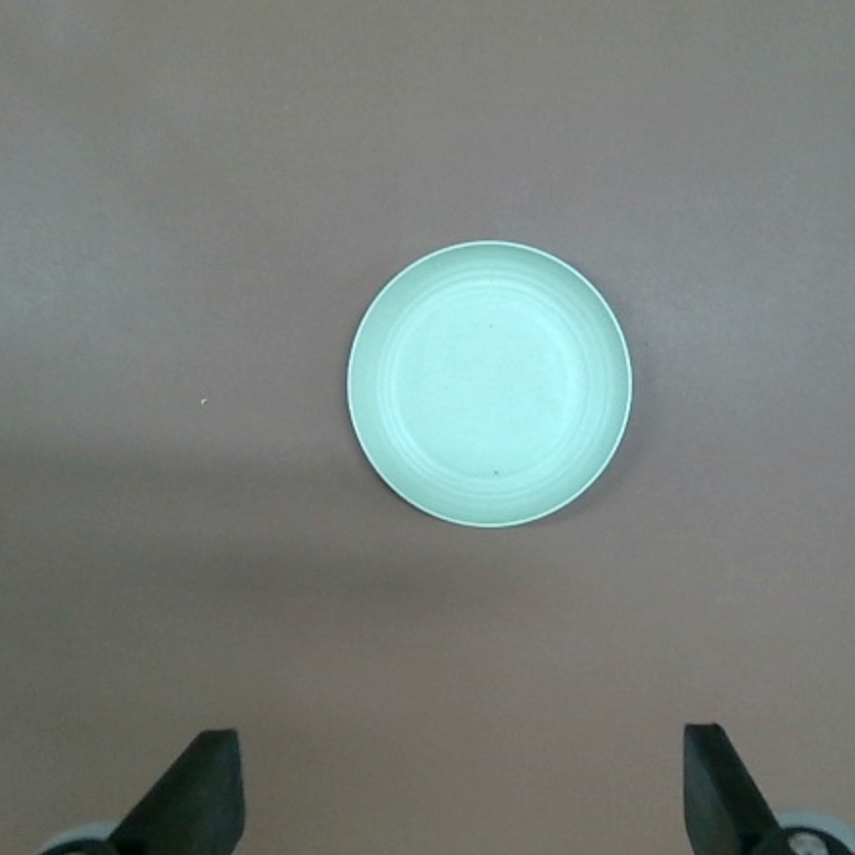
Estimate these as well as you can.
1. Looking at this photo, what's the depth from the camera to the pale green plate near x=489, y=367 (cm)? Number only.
61.4
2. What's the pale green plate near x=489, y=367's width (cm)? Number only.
22.6
